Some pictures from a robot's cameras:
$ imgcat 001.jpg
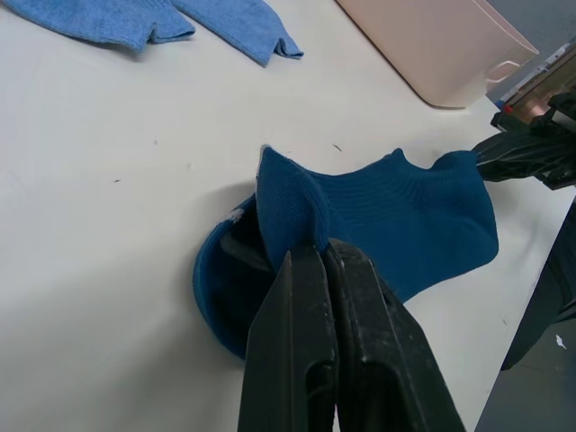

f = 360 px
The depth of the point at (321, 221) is 9.5 cm.
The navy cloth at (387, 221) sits 19.4 cm from the camera.
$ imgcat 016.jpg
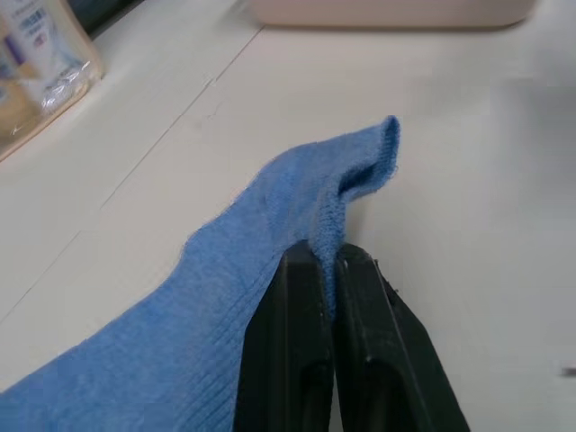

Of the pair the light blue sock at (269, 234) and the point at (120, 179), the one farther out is the point at (120, 179).
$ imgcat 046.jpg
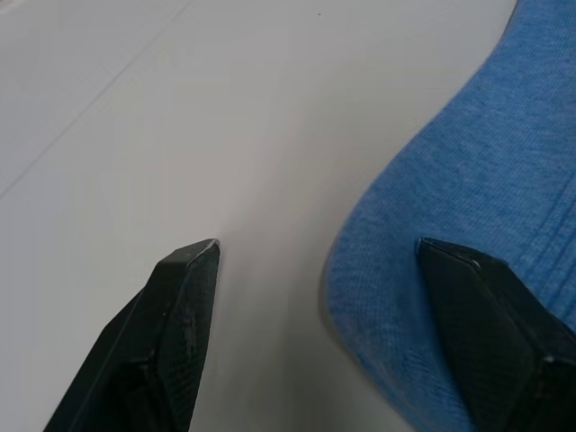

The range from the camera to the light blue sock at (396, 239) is 9.6 cm.
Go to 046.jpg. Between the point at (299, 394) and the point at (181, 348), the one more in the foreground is the point at (181, 348).
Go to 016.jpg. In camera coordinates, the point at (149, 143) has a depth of 24.4 cm.
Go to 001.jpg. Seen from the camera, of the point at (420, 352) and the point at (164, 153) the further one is the point at (164, 153).
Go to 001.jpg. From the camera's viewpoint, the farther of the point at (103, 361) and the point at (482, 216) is the point at (482, 216).
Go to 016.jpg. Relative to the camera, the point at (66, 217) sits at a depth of 21.1 cm.
